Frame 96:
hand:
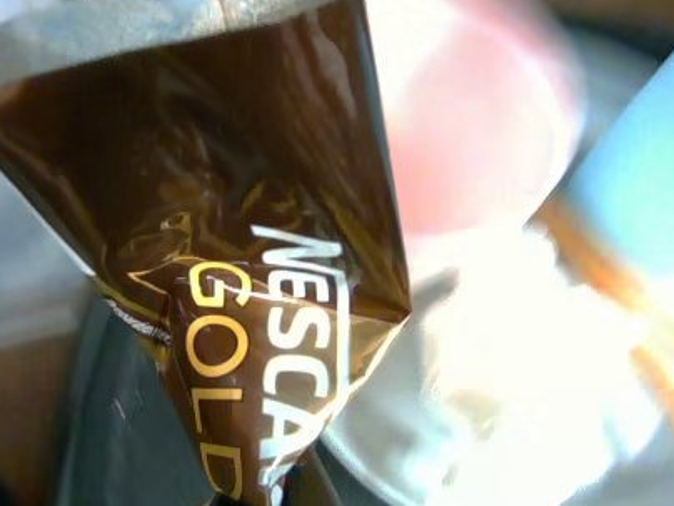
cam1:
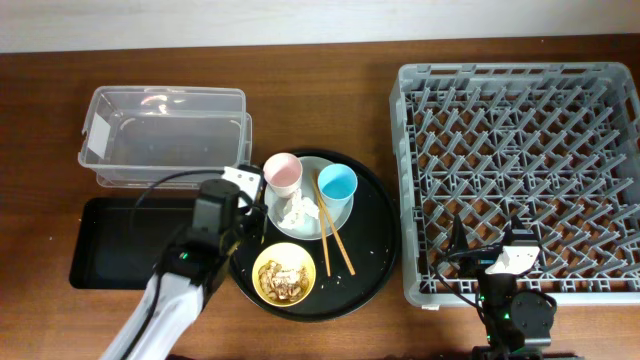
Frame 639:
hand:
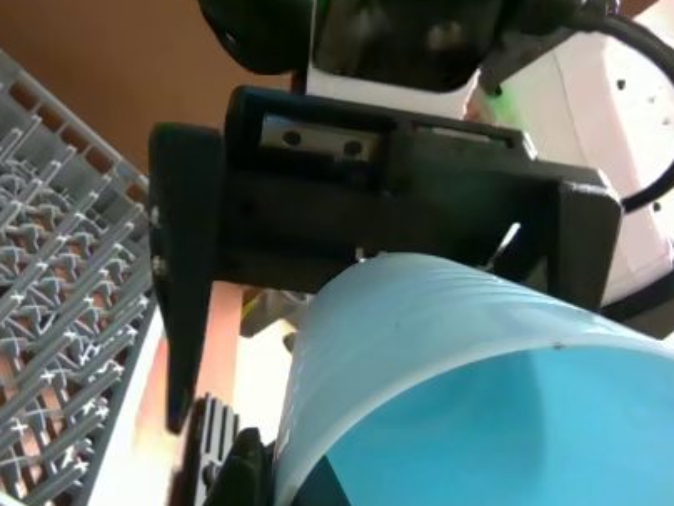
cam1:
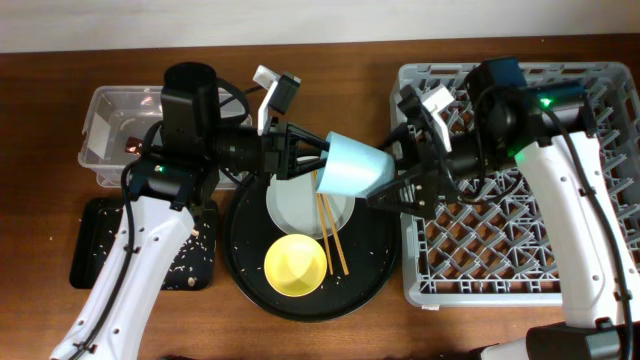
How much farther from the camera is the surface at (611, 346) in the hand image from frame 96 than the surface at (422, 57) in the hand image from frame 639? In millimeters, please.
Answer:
50 millimetres
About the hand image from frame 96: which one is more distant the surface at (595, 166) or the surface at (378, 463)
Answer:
The surface at (595, 166)
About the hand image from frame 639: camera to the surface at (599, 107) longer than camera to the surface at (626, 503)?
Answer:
Yes
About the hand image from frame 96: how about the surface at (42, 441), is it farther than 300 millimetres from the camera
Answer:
No
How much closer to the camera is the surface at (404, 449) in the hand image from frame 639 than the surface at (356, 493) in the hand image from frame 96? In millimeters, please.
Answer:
40 millimetres
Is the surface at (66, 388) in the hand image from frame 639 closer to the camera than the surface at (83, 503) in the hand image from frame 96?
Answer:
No
